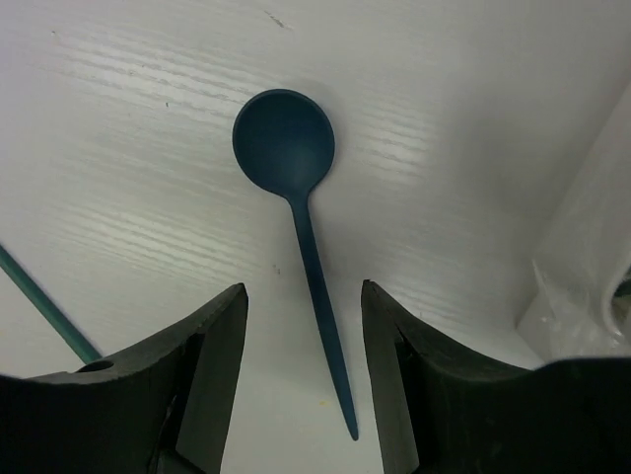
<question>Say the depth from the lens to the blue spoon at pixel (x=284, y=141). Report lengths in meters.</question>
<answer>0.156 m</answer>
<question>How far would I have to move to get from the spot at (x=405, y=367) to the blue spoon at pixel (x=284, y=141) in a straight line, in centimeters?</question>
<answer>10.7 cm</answer>
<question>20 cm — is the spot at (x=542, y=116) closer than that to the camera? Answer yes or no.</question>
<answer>Yes</answer>
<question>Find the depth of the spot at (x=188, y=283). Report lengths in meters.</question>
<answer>0.183 m</answer>
